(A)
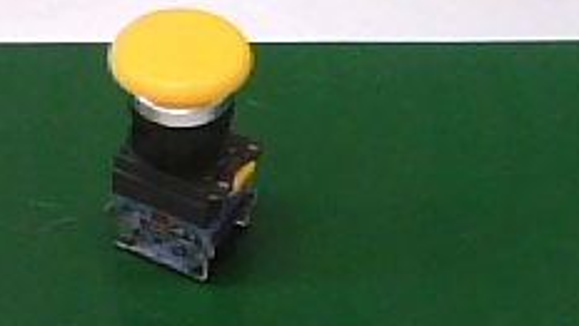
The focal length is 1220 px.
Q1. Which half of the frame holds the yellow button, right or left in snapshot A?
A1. Left

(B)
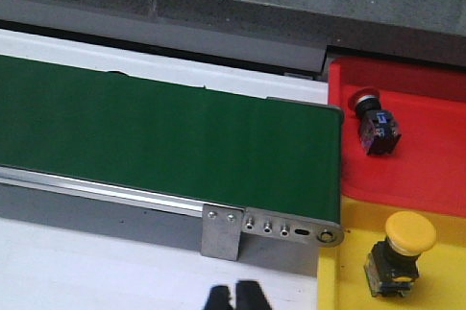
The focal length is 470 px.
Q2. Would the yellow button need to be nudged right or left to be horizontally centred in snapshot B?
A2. Left

